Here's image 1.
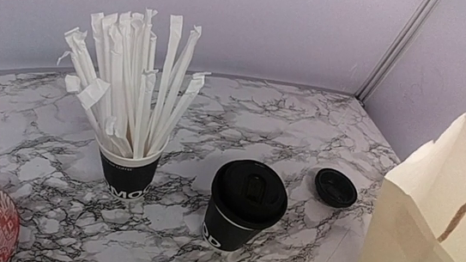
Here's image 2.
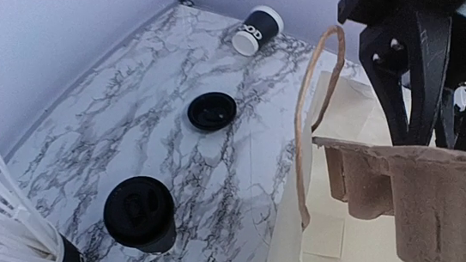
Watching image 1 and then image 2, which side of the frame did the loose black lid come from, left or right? Right
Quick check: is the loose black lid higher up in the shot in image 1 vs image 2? No
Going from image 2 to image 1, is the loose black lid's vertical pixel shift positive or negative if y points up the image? Negative
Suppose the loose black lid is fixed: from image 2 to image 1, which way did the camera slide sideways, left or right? Left
